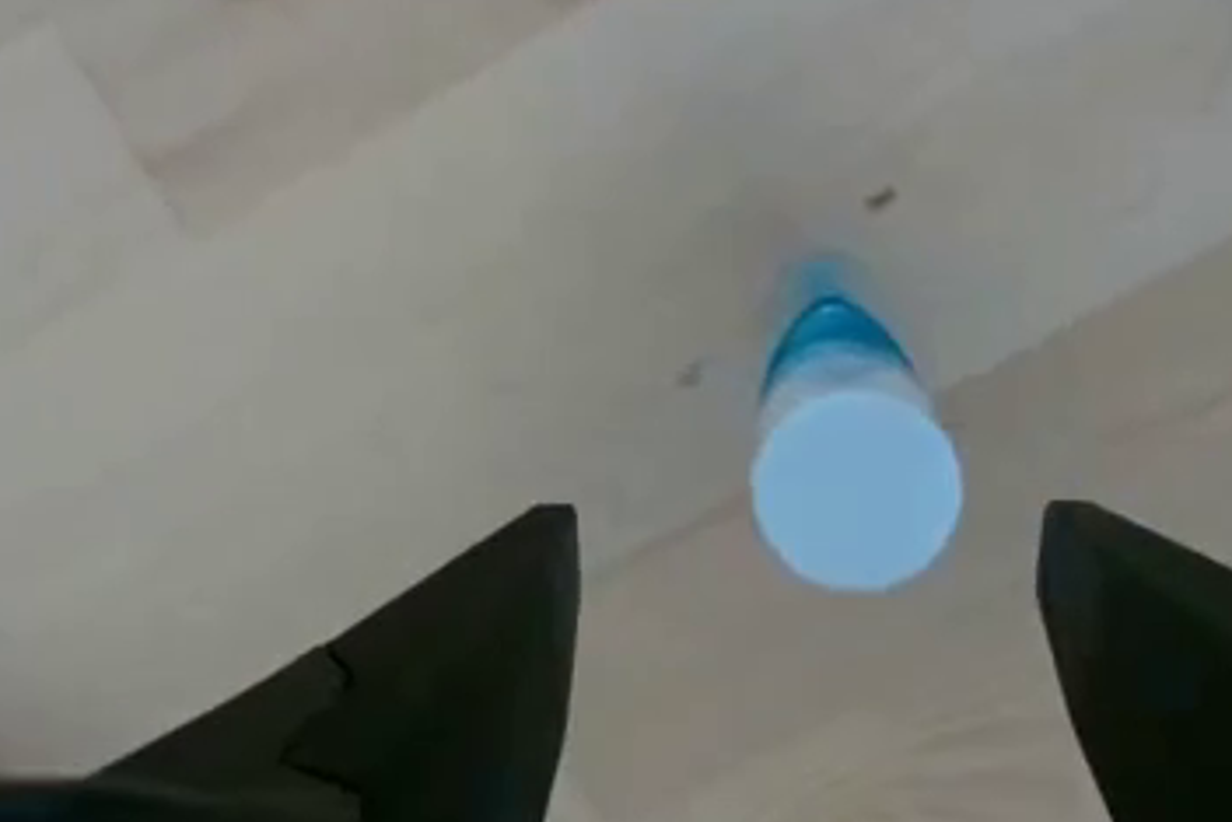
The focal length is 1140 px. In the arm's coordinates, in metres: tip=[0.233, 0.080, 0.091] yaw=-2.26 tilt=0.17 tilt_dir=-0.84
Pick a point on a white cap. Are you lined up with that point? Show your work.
White cap: pixel (855, 473)
Where the gripper would land: (780, 469)
Gap right in the picture ≈ 0.009 m
Gap up in the picture ≈ 0.000 m
Picture right, in the arm's axes = (cos(yaw), sin(yaw)) = (cos(-2.26), sin(-2.26)) = (-0.636, -0.772)
Picture up, in the arm's axes = (-sin(yaw), cos(yaw)) = (0.772, -0.636)
Move = gap right · picture right + gap up · picture up = 0.009 · (-0.636, -0.772) + 0.000 · (0.772, -0.636) = (-0.006, -0.007) m
Target = tip + move = (0.233, 0.080) + (-0.006, -0.007) = (0.227, 0.073) m
Length of the move = √((-0.006)² + (-0.007)²) = 0.009 m
Lined up (within 0.02 m)? 0.009 < 0.02, so yes
